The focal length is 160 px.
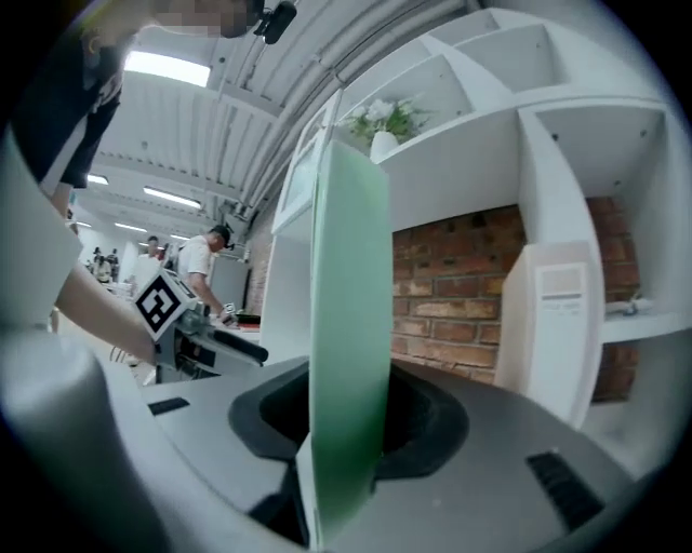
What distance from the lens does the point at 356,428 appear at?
0.226 ft

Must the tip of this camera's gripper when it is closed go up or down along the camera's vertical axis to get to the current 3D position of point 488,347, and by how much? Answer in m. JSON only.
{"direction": "down", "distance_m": 0.111}

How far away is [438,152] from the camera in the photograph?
0.198 meters

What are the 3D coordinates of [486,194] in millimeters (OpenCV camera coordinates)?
(280, -173, 258)

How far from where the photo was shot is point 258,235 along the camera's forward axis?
2.368 meters

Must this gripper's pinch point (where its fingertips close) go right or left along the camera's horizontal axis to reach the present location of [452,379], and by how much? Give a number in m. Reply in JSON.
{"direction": "right", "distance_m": 0.061}

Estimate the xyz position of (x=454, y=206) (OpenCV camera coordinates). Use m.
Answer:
(0.240, -0.166, 0.322)

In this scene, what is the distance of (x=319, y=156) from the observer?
38.8 centimetres

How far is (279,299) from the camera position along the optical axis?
0.572m

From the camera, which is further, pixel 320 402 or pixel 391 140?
pixel 391 140

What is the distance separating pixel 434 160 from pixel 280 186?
2445mm

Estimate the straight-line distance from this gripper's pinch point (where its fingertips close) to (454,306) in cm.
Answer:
39.6

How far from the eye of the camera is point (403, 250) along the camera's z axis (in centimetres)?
52.6

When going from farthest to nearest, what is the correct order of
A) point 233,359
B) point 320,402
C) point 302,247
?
point 302,247 → point 233,359 → point 320,402

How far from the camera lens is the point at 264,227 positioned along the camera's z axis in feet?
7.165

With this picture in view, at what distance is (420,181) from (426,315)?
34.5 cm

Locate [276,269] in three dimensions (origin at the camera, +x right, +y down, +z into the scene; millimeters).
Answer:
(-272, -34, 569)

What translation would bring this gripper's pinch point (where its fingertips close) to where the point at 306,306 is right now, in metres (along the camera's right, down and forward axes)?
(-0.172, 0.060, 0.543)

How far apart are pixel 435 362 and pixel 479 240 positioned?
1.143 feet

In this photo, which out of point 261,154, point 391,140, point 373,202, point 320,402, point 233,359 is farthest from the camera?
point 261,154

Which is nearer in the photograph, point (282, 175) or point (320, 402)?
point (320, 402)

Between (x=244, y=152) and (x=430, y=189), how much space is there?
8.443 ft

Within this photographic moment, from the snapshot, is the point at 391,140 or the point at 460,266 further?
the point at 460,266

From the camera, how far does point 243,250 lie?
281.2 cm

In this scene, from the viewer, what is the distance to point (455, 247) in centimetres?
40.4

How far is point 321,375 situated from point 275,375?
3.1 cm

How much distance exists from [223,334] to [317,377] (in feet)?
0.795
